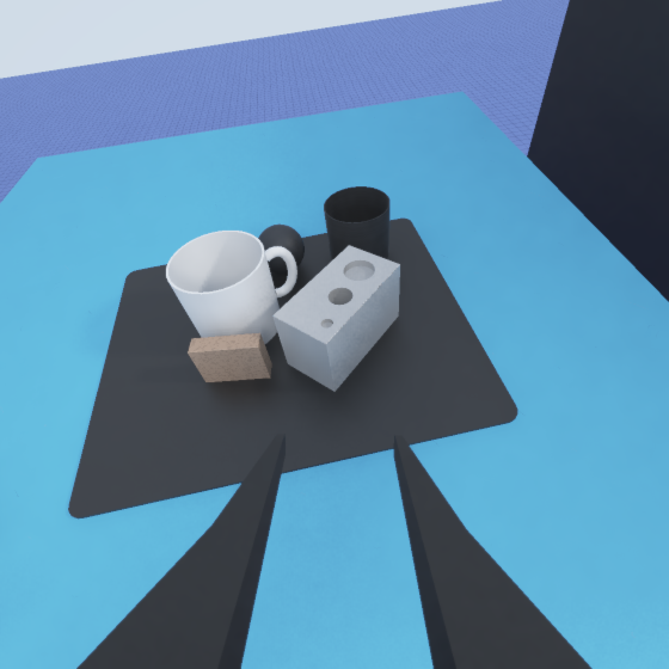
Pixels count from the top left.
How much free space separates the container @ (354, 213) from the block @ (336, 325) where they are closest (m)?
roughly 0.041m
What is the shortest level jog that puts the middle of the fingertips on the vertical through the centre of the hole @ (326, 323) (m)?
roughly 0.156m
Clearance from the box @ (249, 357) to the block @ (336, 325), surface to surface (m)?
roughly 0.016m
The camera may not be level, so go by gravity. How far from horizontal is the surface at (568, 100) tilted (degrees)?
roughly 90°
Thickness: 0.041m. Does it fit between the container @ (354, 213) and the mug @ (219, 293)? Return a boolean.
true
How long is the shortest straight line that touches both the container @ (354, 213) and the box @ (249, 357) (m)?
roughly 0.154m
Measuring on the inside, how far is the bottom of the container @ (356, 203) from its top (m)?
roughly 0.063m
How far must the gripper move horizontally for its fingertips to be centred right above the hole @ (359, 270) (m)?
roughly 0.219m
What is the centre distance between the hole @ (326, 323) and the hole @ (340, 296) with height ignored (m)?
roughly 0.033m
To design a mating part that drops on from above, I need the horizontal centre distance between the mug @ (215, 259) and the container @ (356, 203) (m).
roughly 0.172m
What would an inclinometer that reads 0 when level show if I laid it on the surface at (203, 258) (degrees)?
roughly 89°
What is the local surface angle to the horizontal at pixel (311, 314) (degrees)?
roughly 0°
